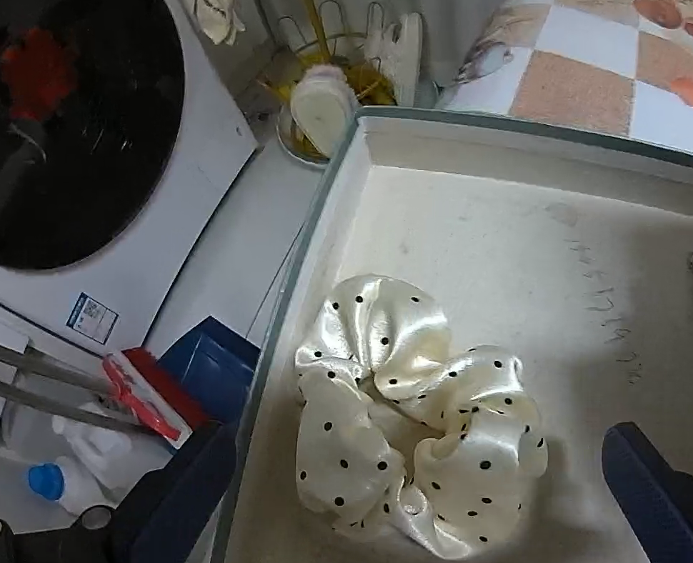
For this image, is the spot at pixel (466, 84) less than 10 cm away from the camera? no
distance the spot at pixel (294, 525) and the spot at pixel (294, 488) Roughly 1.4 cm in a straight line.
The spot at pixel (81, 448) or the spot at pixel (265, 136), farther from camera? The spot at pixel (265, 136) sits farther back.
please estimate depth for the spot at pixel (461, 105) About 21.8 cm from the camera.
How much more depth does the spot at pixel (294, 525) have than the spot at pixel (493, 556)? by 2.3 cm
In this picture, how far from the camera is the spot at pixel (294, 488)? Depth: 14.9 cm.
